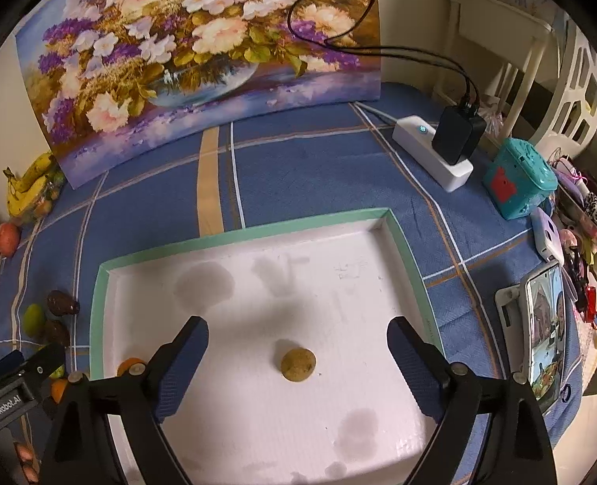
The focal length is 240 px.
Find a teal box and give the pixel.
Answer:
(520, 181)

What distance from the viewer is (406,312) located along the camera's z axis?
18.1 cm

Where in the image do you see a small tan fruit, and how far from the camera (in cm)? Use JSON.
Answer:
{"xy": [298, 365], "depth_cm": 14.8}

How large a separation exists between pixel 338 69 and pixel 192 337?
1.261ft

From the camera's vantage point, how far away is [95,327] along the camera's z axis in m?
0.157

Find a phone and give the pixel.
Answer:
[545, 333]

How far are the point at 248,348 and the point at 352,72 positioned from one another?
15.51 inches

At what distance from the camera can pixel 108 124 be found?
25.8cm

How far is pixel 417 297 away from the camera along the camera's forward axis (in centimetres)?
17.2

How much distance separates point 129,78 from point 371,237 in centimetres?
38.9

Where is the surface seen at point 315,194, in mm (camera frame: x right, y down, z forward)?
(17, -49, 243)

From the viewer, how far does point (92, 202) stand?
0.271 m

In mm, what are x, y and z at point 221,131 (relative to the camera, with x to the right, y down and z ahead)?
(-113, -165, 318)

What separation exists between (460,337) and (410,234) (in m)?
0.110

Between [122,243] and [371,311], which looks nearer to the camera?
[371,311]

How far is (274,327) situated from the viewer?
0.182 m

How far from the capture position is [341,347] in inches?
6.77

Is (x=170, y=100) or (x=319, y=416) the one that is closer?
(x=319, y=416)

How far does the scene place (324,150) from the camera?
0.918 ft

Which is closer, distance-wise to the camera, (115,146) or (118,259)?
(118,259)
